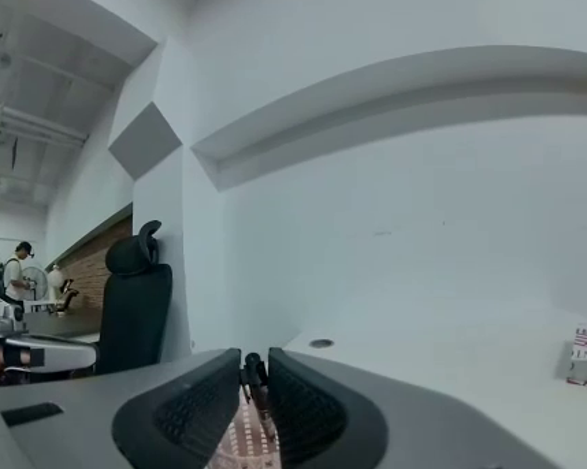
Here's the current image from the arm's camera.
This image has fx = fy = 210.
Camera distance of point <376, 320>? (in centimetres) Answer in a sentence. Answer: Point <376, 320> appears at a camera distance of 56.8 centimetres.
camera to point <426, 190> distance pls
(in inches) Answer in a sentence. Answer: The distance from the camera to point <426, 190> is 22.1 inches.
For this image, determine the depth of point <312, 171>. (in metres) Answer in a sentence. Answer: The distance between the lens and point <312, 171> is 0.696 metres.
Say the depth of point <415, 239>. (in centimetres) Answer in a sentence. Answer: The camera is separated from point <415, 239> by 55.9 centimetres.
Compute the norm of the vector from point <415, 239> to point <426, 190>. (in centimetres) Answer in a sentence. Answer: distance from point <415, 239> to point <426, 190> is roughly 14.6 centimetres
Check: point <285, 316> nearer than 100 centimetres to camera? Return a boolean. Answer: true
